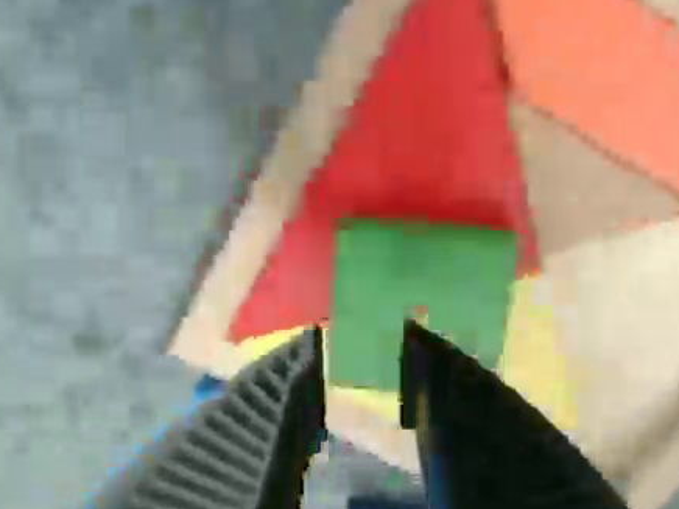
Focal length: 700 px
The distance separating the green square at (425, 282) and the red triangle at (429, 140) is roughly 1.1 inches.
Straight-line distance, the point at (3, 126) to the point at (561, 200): 4.6 inches.
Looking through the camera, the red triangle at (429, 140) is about 5.4 inches away.
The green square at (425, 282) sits 5.5 inches from the camera.
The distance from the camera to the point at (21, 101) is 5.9 inches.
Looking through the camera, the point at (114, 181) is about 6.1 inches away.
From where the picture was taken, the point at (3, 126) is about 6.0 inches away.
